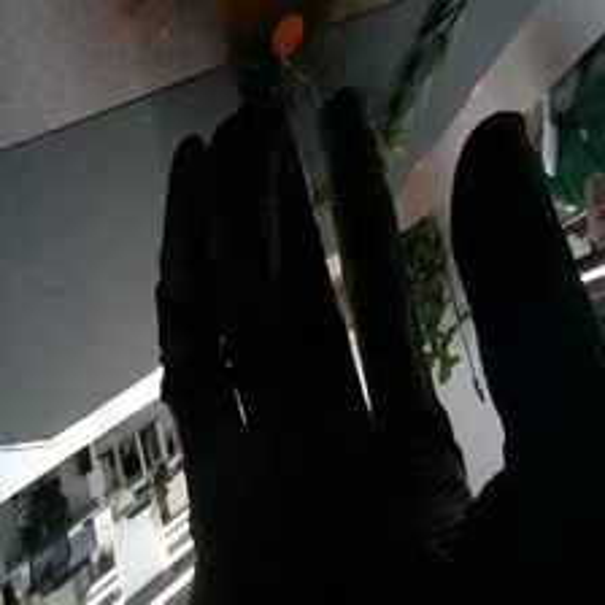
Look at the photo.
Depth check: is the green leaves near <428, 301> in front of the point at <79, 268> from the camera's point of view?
no
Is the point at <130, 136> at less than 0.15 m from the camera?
yes
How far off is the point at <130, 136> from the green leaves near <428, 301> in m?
about 2.787 m
